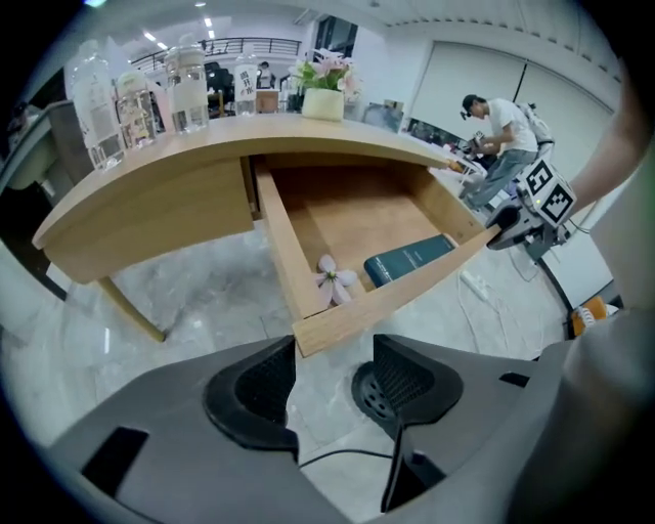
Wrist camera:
The point at x=250, y=340 appears at a camera distance of 0.395 m.
The distance between the lens and the point at x=199, y=291 is 0.438 m.
As far as I can tell, the point at x=474, y=268 is 0.741 m from the camera.
The point at x=339, y=139 is at a depth of 0.141 m.
For the point at x=203, y=352 versus the point at x=413, y=130, closer to the camera is the point at x=203, y=352.
In this image, the depth of the point at x=292, y=402 is roughly 0.310 m.
